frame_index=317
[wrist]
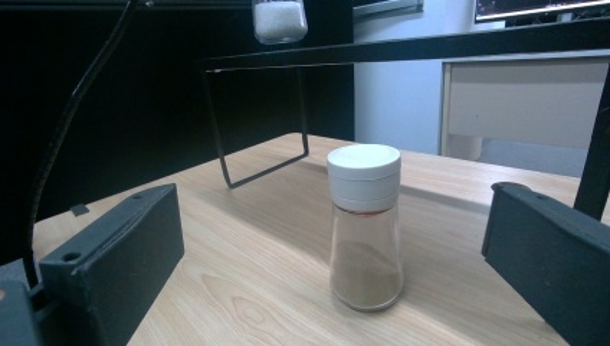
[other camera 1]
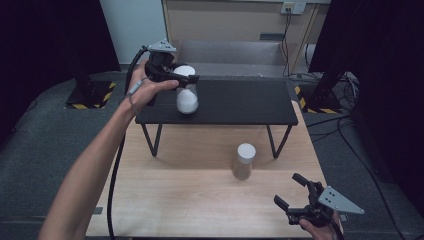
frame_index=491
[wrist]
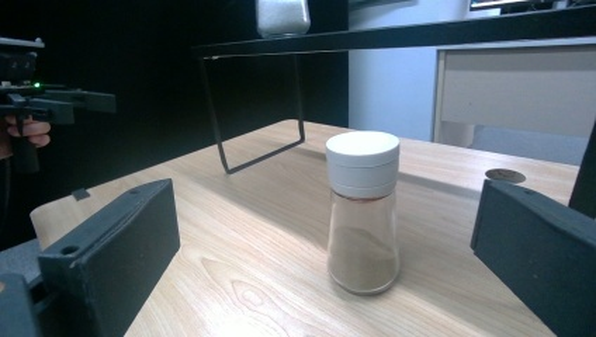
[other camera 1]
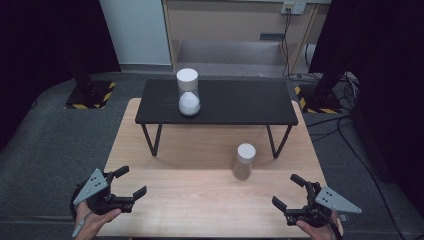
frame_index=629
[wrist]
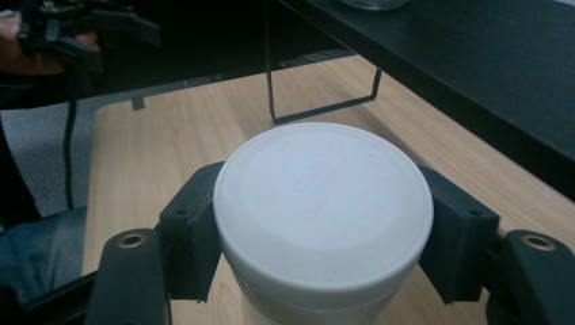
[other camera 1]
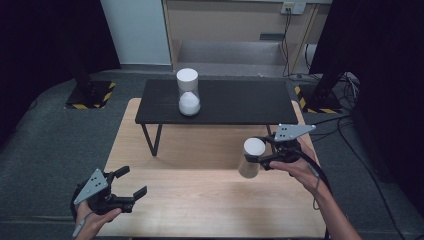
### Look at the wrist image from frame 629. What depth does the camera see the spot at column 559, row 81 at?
225 mm

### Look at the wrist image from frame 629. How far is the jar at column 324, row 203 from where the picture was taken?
81 mm

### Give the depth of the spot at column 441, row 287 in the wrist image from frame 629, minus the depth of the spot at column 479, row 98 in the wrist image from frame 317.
-1435 mm

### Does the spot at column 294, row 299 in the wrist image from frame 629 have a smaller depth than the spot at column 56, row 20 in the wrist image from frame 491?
yes

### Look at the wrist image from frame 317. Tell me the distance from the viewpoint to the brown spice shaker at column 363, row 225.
289 mm

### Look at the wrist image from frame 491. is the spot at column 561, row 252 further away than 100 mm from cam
no

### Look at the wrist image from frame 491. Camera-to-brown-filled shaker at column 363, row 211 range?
286 mm

